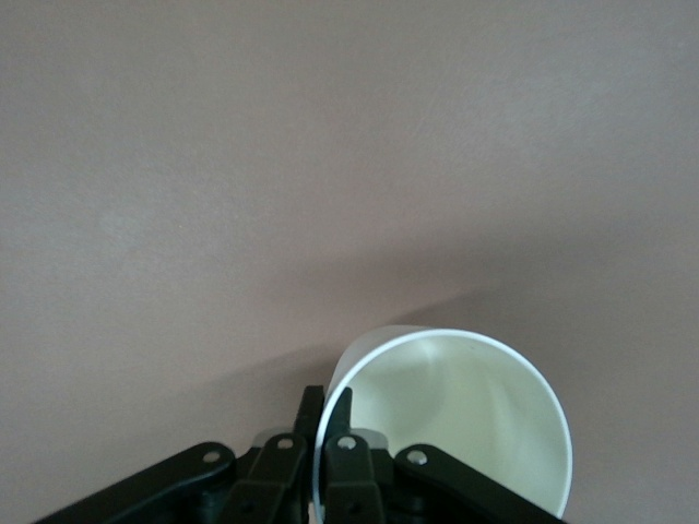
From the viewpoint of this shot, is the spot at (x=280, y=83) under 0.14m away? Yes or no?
no
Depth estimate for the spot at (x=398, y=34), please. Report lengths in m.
0.244m
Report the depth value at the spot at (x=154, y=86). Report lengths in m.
0.231m
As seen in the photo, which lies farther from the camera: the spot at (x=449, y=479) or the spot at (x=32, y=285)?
the spot at (x=32, y=285)
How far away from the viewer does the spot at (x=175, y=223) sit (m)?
0.236m
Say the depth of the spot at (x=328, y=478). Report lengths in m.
0.101m
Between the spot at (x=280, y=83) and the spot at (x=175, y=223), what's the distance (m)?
0.098m
